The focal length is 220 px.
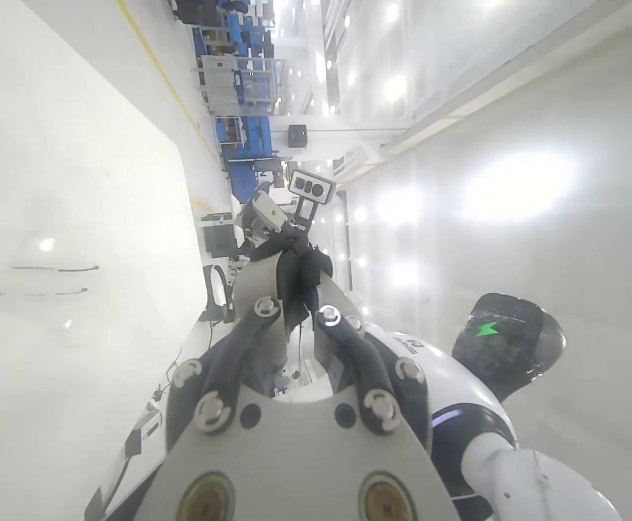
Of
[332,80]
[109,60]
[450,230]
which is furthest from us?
[332,80]

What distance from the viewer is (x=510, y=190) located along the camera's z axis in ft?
7.32

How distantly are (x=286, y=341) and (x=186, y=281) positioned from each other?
608 millimetres

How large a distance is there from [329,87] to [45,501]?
7101 mm

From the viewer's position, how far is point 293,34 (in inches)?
209.27

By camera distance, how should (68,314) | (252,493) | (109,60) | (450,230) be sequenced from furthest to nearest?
1. (450,230)
2. (109,60)
3. (68,314)
4. (252,493)

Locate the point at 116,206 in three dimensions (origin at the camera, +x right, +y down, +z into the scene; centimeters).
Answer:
(-30.9, -8.6, 36.4)

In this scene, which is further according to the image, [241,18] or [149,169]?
[241,18]

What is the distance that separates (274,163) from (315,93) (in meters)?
2.18

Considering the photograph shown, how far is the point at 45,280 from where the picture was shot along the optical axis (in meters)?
0.24

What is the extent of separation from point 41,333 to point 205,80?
18.442 ft

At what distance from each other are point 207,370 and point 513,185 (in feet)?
10.16

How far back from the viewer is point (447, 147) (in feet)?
10.51

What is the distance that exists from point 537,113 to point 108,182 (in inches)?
136.32

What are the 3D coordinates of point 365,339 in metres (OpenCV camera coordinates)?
(0.025, 0.032, 0.089)

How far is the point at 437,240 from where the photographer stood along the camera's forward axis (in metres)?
3.42

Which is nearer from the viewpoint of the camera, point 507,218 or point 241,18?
point 507,218

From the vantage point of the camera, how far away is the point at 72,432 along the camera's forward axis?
9.30 inches

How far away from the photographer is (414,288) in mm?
4204

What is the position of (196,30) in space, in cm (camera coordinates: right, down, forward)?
(-199.2, -421.5, 407.4)

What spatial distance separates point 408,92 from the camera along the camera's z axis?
3828 mm

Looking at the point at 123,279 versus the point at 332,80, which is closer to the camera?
the point at 123,279

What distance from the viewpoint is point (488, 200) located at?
250.7 cm
